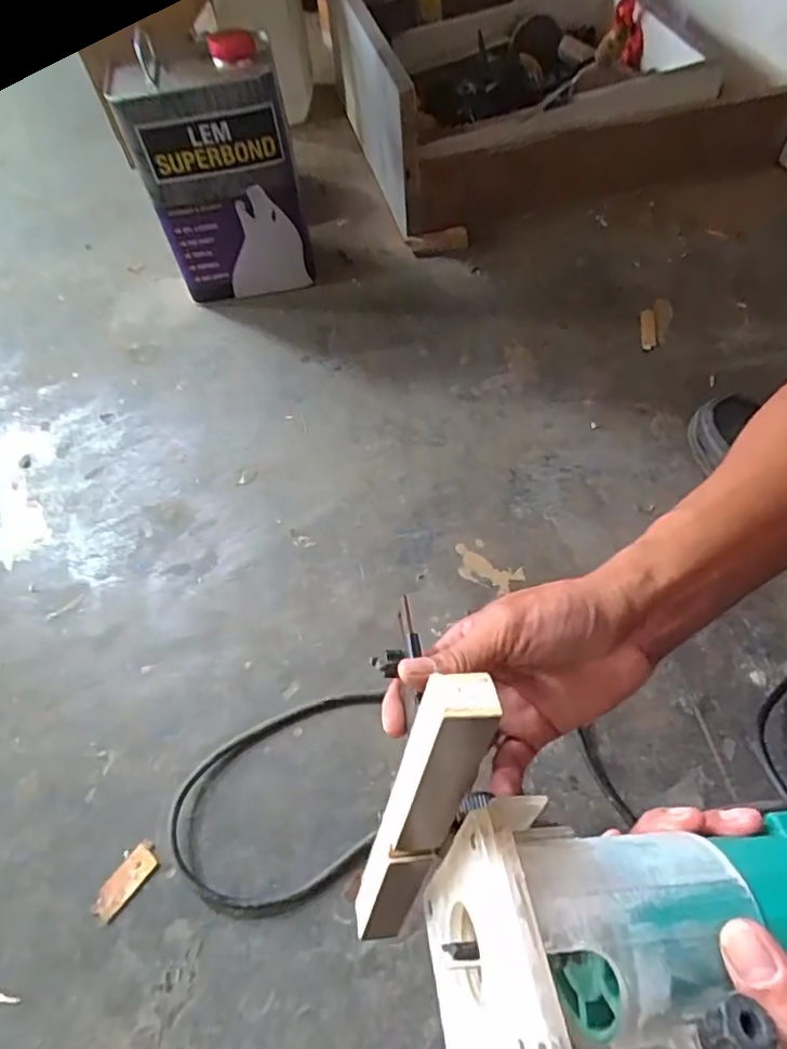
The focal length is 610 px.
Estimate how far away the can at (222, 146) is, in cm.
71.4
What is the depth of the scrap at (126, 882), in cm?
45.4
